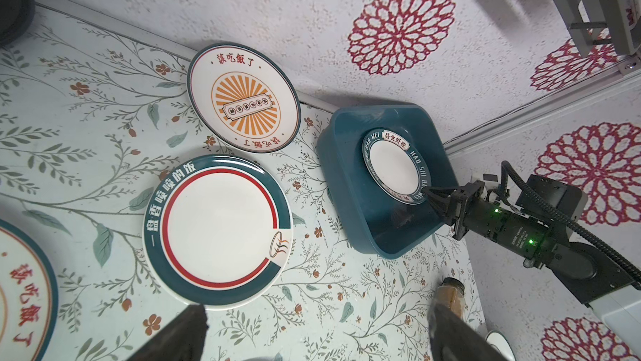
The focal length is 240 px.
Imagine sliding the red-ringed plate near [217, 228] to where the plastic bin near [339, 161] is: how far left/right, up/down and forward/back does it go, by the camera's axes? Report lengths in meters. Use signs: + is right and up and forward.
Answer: 0.163, 0.086, 0.064
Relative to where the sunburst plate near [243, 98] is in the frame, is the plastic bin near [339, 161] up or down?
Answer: down
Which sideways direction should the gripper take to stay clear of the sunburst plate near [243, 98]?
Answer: right
